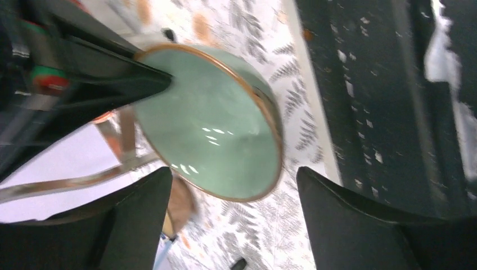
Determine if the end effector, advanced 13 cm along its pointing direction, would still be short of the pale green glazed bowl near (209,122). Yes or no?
no
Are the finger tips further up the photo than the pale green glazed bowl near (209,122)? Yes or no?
no
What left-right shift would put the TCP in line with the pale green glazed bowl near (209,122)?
left 2.3 cm
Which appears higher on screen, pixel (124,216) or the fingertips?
the fingertips
